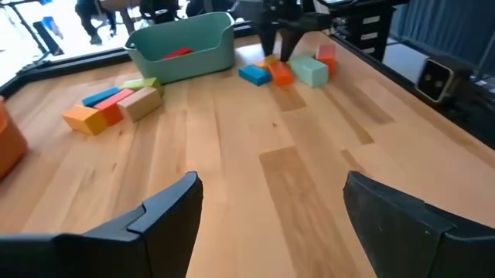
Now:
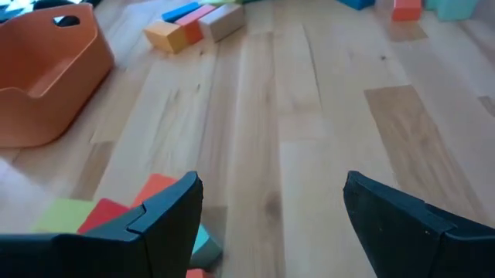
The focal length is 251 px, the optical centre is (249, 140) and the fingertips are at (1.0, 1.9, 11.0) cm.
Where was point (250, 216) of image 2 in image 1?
out of view
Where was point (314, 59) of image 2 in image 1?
[220, 131]
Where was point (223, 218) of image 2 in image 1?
out of view
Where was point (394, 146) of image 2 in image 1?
[281, 201]
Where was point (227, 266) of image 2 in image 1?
out of view
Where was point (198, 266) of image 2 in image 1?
out of view
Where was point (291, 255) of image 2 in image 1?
out of view
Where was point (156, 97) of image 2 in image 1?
[71, 178]
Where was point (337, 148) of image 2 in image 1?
[236, 209]
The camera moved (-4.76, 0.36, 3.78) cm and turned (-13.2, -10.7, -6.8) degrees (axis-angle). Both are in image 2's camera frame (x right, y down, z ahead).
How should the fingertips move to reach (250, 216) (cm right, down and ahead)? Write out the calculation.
Same point in image 1: out of view, so can't triangulate
Estimated depth ≈ 19.4 cm
Right of the camera = (x - centre x) * depth / focal length = (250 - 249) * 19.4 / 251 = 0.1 cm
Down from the camera = (y - centre y) * depth / focal length = (216 - 140) * 19.4 / 251 = 5.9 cm
From the fingertips = (right, down, depth) - fingertips = (0.1, 5.9, 19.4) - (1.0, 1.9, 11.0) = (-0.9, 4.0, 8.4) cm
Between the fingers? no
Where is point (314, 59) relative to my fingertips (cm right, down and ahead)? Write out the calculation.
Same point in image 1: (220, 131)
Lens distortion: small
Without the rotation = (220, 131) rotated by (13.2, 10.7, 6.8) degrees = (272, 71)
Shift in x = 272 - 314 = -42 px
Pixels from centre = 272 - 249 = 23 px
Depth = (focal length * move right - pixels from centre * move ahead) / shift = (251 * (-4.76) - 23 * 3.78) / (-42) = (-1194.76 - 86.94) / (-42) = -1281.7 / (-42) = 30.5 cm
Right of the camera = (x - centre x) * depth / focal length = (314 - 249) * 30.5 / 251 = 7.9 cm
Down from the camera = (y - centre y) * depth / focal length = (59 - 140) * 30.5 / 251 = -9.8 cm
From the fingertips = (right, down, depth) - fingertips = (7.9, -9.8, 30.5) - (1.0, 1.9, 11.0) = (6.9, -11.7, 19.5) cm
Between the fingers? no
